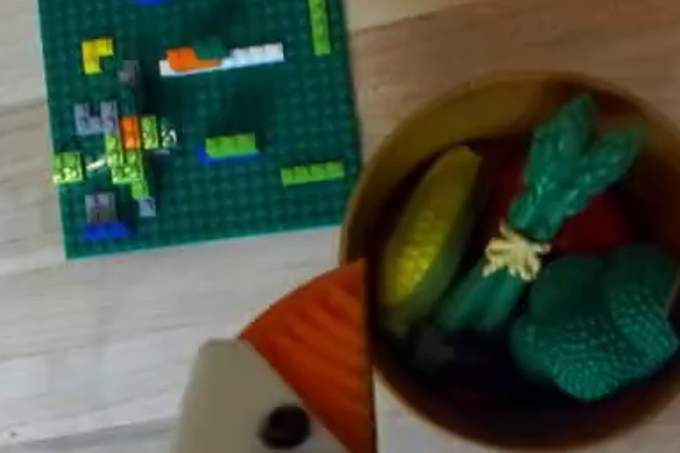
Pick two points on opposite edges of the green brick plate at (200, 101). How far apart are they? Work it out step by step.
True size ≈ 17.2 cm
Opposite edges: (48, 114), (353, 86)
Size in the image = √((353 - 48)² + (114 - 86)²) = 306 px
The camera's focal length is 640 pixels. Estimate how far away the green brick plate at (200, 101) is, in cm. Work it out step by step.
Distance from the camera = focal length × true size / size in the image = 640 × 17.2 / 306 = 36.0 cm
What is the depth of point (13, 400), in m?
0.355
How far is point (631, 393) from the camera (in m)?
0.238
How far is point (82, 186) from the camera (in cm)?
35.7
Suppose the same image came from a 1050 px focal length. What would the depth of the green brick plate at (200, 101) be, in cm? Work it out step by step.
Distance from the camera = focal length × true size / size in the image = 1050 × 17.2 / 306 = 59.0 cm
